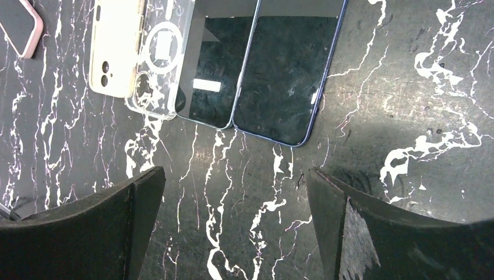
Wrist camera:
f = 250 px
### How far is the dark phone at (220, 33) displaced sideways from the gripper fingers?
My estimate is 1.6 cm to the left.

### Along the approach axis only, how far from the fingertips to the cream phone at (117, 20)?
23.3 cm forward.

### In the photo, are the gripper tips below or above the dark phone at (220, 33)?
The gripper tips appear below the dark phone at (220, 33) in the photo.

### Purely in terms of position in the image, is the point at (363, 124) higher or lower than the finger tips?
The point at (363, 124) is higher in the image.

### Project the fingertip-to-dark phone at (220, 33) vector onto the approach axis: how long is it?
About 15.1 cm.

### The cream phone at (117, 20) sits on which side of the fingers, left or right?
Left!

